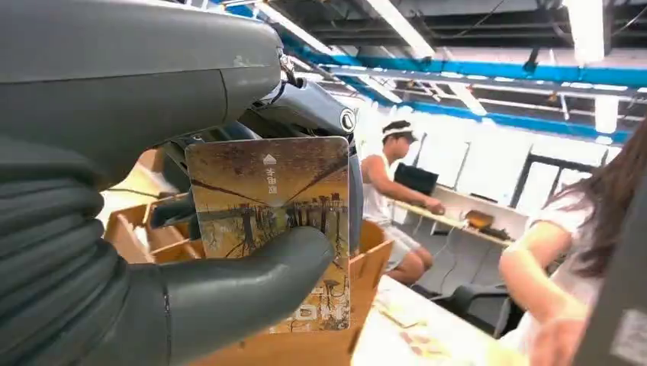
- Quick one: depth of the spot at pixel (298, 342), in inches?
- 9.4 inches
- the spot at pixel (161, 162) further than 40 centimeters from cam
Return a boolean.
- true
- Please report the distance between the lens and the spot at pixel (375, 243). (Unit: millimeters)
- 275 millimeters
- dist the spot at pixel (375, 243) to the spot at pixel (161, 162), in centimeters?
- 78.7 centimeters
